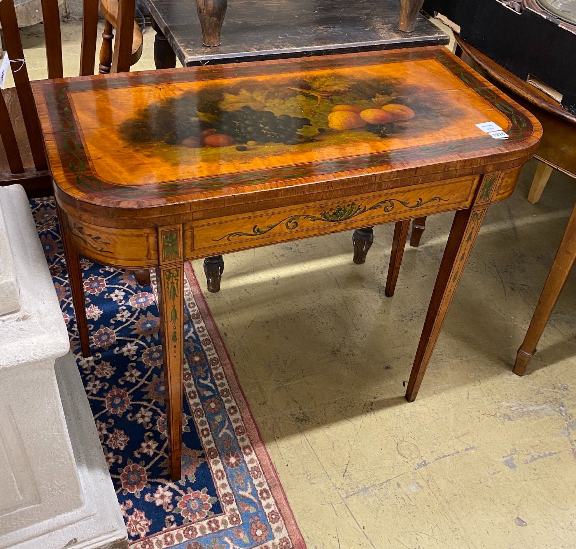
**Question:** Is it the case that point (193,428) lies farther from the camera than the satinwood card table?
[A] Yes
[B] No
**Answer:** A

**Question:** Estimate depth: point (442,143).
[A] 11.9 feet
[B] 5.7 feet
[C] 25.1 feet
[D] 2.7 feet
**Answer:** B

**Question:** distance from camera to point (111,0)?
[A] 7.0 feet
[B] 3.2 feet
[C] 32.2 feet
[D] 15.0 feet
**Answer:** A

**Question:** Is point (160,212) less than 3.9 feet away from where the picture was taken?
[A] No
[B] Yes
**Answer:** A

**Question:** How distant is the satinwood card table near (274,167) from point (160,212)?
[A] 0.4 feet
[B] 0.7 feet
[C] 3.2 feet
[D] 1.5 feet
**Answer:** B

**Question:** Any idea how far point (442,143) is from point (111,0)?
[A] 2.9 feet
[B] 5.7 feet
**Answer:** A

